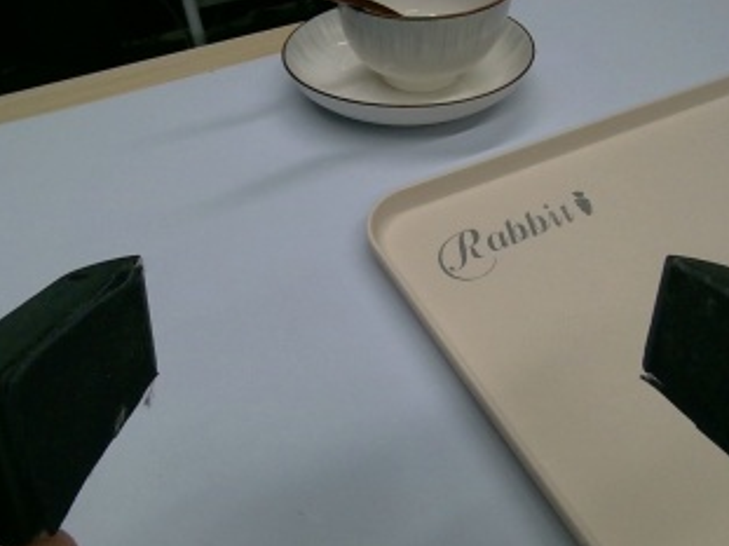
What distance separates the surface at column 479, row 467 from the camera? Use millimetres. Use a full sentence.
Looking through the camera, the surface at column 479, row 467 is about 194 millimetres away.

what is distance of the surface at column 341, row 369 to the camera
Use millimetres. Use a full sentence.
Along the camera's viewing axis, the surface at column 341, row 369 is 224 millimetres out.

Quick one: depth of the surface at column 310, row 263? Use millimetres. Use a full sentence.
From where the picture was taken, the surface at column 310, row 263 is about 268 millimetres away.

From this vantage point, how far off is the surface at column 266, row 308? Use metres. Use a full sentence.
The surface at column 266, row 308 lies at roughly 0.25 metres from the camera.

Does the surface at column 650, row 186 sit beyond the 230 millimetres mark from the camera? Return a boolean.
True

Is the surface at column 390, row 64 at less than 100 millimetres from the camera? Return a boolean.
False

